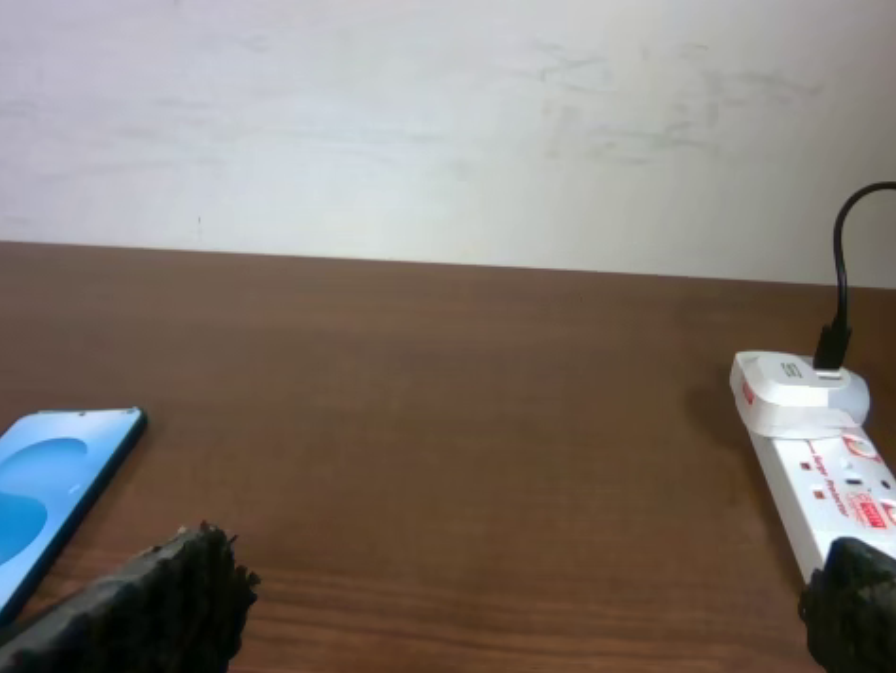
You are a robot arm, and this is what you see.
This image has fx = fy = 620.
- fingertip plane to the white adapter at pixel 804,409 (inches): 9
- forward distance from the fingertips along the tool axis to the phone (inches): 7
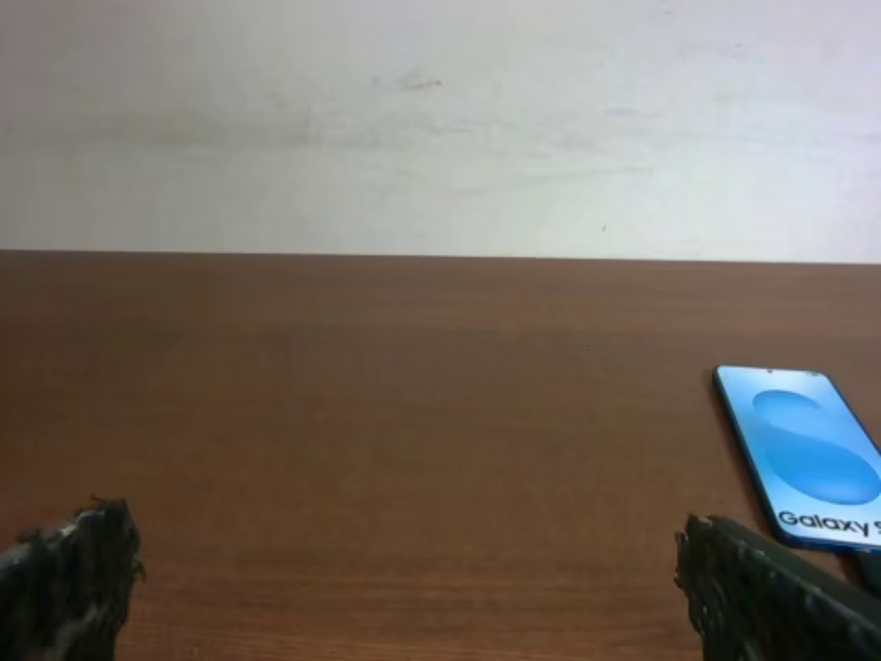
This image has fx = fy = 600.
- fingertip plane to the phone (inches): 7
